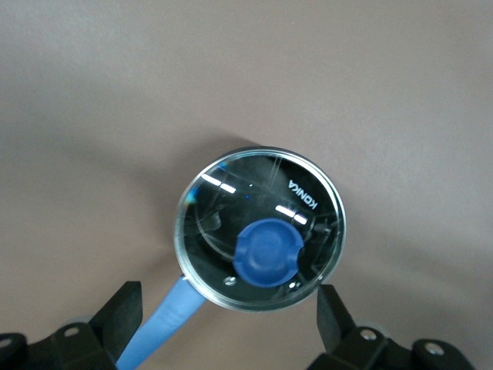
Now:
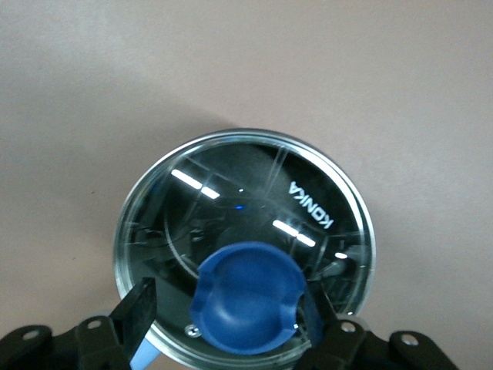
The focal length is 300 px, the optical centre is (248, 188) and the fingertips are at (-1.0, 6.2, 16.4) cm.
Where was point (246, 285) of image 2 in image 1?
[267, 244]
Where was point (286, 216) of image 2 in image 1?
[286, 202]
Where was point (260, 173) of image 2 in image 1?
[264, 173]
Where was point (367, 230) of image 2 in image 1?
[340, 209]
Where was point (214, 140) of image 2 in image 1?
[235, 156]
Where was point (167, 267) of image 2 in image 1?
[196, 240]
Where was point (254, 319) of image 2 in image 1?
[272, 264]
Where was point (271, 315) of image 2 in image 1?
[282, 262]
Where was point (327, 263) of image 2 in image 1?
[315, 232]
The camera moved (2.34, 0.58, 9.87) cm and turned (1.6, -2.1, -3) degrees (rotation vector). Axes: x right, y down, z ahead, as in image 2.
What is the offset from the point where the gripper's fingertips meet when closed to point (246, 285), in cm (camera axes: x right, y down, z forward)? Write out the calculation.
Same point in image 1: (267, 244)
Lens distortion: small
Without the rotation = (267, 244) rotated by (-1.6, 2.1, 3) degrees = (275, 254)
Shift in y = 254 − 285 = -31 px
Pixels from centre = 254 − 188 = 66 px
Depth = (focal length × move down − pixels from centre × move ahead) / shift = (300 × 0.58 − 66 × 9.87) / (-31) = (174 − 651.42) / (-31) = -477.42 / (-31) = 15.4 cm
Right of the camera = (x − centre x) × depth / focal length = (246 − 248) × 15.4 / 300 = -0.1 cm
Down from the camera = (y − centre y) × depth / focal length = (285 − 188) × 15.4 / 300 = 5.0 cm
Offset = (right, down, depth) − fingertips = (-0.1, 5.0, 15.4) − (-1.0, 6.2, 16.4) = (0.9, -1.2, -1.0) cm
Between the fingers? maybe
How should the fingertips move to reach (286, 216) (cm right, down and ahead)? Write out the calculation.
Same point in image 1: (286, 202)
Lens distortion: small, but the parallax is too slight for a reliable depth
Depth ≈ 21.1 cm
Right of the camera = (x − centre x) × depth / focal length = (286 − 248) × 21.1 / 300 = 2.7 cm
Down from the camera = (y − centre y) × depth / focal length = (216 − 188) × 21.1 / 300 = 2.0 cm
Offset = (right, down, depth) − fingertips = (2.7, 2.0, 21.1) − (-1.0, 6.2, 16.4) = (3.7, -4.2, 4.7) cm
Between the fingers? no
